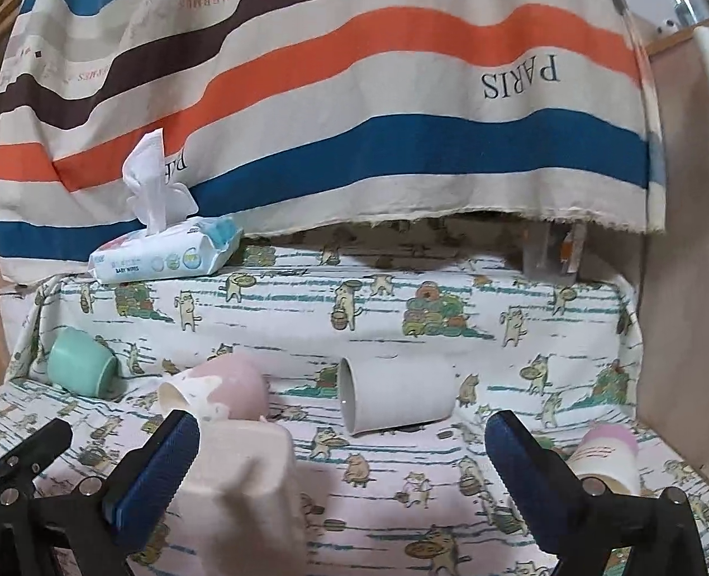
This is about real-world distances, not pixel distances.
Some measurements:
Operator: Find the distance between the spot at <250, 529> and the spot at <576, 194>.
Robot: around 375 millimeters
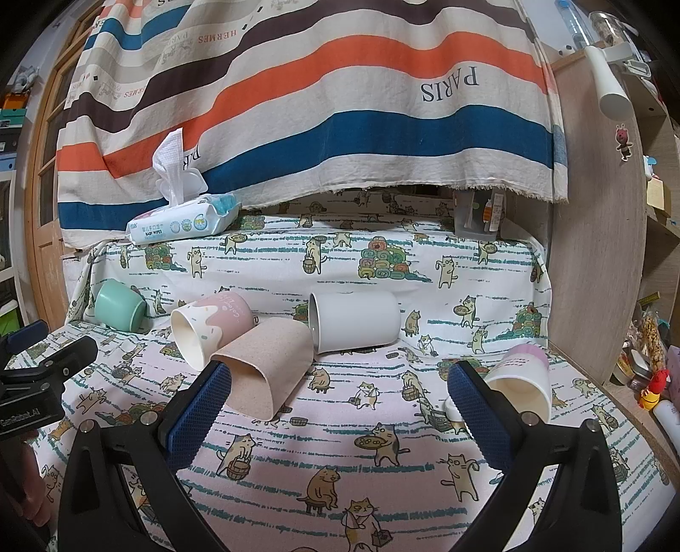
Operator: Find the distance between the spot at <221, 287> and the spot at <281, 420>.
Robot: around 245 millimeters
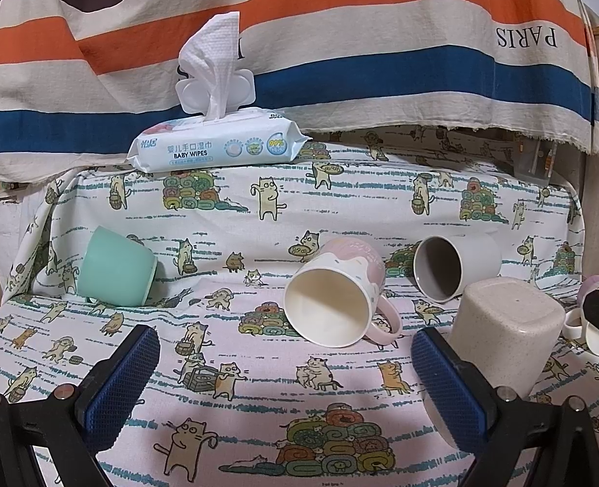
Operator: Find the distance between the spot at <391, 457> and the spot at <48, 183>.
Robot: around 483 millimeters
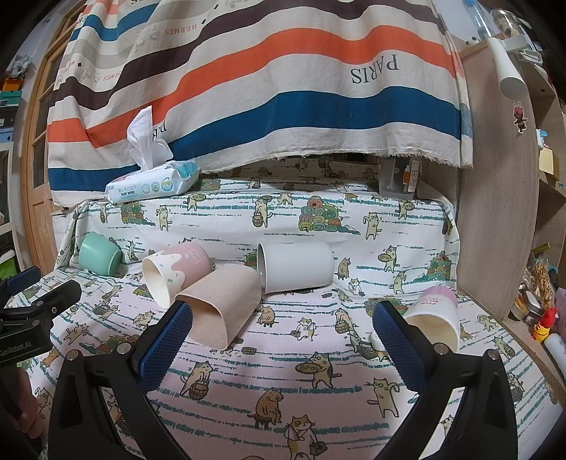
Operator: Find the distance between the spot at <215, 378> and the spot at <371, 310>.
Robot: around 231 millimeters
